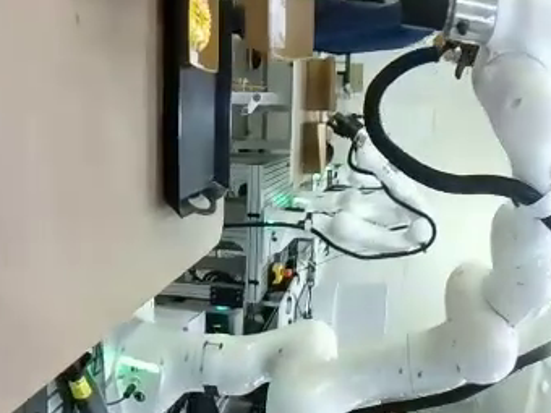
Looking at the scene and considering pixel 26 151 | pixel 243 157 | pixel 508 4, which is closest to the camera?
pixel 26 151

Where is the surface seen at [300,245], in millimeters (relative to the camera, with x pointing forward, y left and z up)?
(2912, -126, -191)

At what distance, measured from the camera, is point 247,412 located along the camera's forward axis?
3.455m

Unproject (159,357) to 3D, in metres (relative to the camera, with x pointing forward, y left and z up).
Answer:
(1.002, 0.203, -0.267)

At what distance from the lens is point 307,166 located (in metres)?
2.639

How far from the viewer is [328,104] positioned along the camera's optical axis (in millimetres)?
2578

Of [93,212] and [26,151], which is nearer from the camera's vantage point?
[26,151]

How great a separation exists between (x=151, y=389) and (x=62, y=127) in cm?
62.7

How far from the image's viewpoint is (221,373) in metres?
1.001

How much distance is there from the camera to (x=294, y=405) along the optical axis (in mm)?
916

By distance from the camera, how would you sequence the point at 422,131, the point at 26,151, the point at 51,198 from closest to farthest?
the point at 26,151 → the point at 51,198 → the point at 422,131

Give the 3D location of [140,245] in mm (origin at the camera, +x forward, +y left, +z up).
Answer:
(743, 174, -50)

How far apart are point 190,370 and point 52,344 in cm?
49.9

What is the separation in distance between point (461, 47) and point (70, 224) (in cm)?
47.0

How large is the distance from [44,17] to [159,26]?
0.960ft

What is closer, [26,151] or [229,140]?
[26,151]

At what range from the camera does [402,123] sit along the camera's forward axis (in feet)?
15.322

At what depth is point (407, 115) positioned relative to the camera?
465.2 centimetres

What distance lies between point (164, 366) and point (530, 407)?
4074mm

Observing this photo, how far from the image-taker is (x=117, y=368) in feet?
3.210

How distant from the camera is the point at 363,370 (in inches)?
35.11

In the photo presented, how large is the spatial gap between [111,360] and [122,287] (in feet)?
1.097

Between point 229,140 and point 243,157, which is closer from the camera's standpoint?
point 229,140
